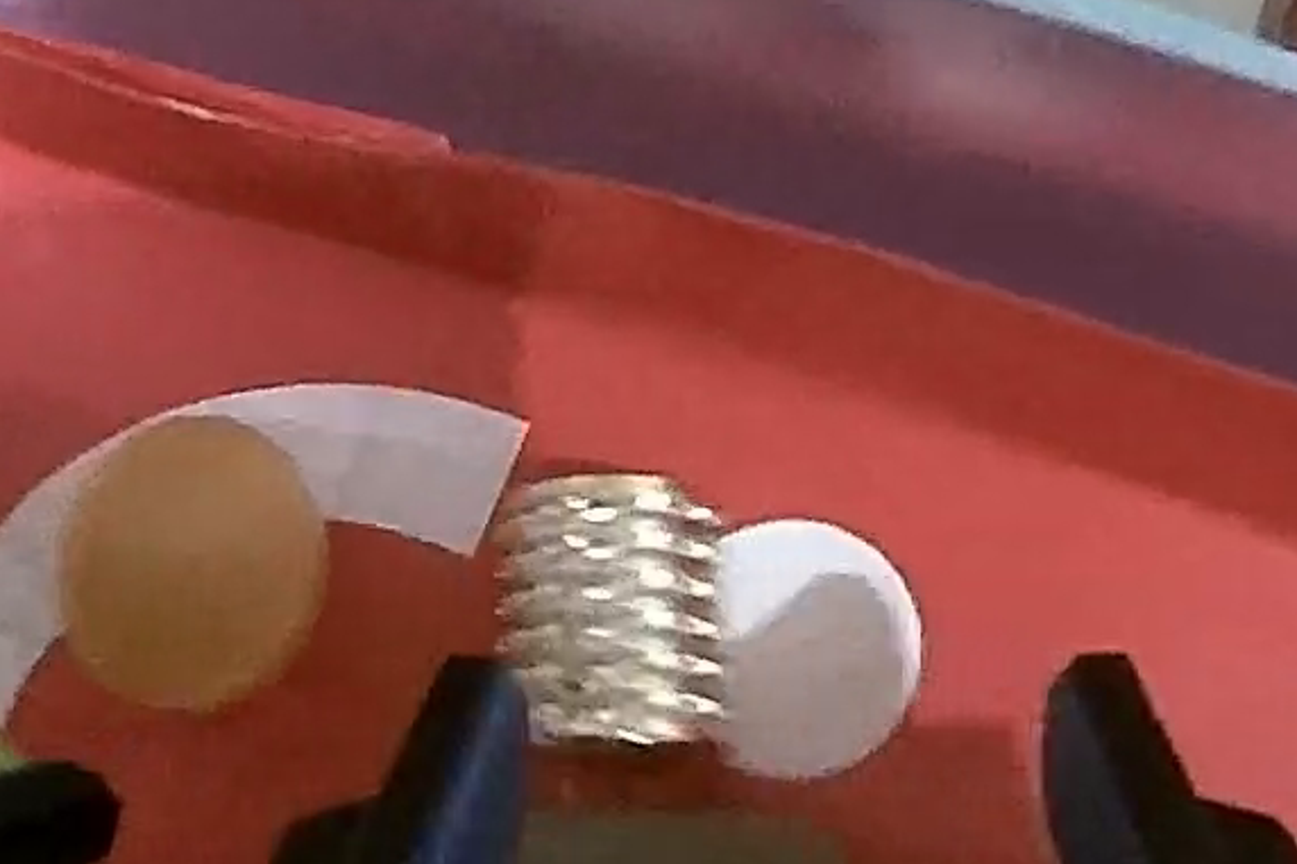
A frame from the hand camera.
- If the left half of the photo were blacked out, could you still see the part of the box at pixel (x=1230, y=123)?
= yes
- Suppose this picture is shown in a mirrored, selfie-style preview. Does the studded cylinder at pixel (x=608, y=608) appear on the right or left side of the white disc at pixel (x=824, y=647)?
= right
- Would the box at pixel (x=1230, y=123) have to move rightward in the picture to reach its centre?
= no
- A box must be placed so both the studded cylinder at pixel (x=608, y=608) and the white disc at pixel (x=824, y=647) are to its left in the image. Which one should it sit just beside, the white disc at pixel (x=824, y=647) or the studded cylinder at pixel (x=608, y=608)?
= the white disc
